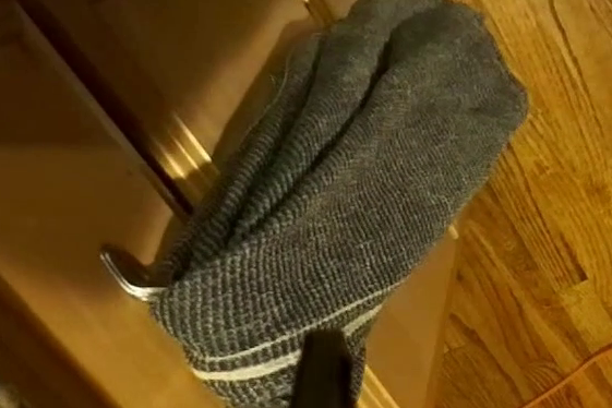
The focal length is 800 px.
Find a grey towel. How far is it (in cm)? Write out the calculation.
Pixel: (360, 165)
Opposite edges: (246, 137), (426, 252)
Span in pixels = √((426 − 246)² + (252 − 137)²) = 214 px
True span ≈ 11.0 cm
Depth = focal length × true span ÷ span in pixels = 800 × 11.0 ÷ 214 = 41.1 cm
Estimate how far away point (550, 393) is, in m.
1.344
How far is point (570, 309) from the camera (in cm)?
125.0
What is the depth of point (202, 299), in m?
0.314
